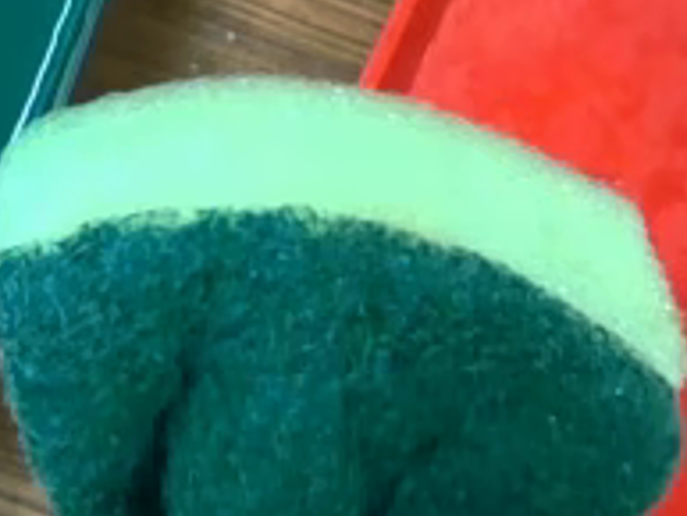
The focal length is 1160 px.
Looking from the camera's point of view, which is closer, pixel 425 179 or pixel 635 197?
pixel 425 179

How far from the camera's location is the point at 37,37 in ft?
0.83

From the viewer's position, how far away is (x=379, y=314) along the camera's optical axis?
0.253ft

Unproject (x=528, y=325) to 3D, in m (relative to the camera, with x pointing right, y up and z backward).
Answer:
(0.012, -0.004, -0.079)

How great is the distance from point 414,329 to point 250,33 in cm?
20.1

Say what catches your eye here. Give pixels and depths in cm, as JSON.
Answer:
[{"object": "green sponge", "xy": [332, 346], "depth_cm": 7.8}]

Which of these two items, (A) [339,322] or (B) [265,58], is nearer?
(A) [339,322]

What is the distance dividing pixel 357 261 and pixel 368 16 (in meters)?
0.21

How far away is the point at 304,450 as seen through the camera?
8.2 cm

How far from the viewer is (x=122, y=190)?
0.07 meters

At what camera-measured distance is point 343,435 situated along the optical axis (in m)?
0.08

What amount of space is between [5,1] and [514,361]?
8.05 inches

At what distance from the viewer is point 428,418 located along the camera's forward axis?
0.273 feet

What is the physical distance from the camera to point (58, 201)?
0.07 metres

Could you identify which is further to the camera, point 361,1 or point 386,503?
point 361,1

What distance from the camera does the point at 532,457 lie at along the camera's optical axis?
86 millimetres

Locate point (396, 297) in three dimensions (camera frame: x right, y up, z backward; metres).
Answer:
(0.003, -0.003, -0.076)
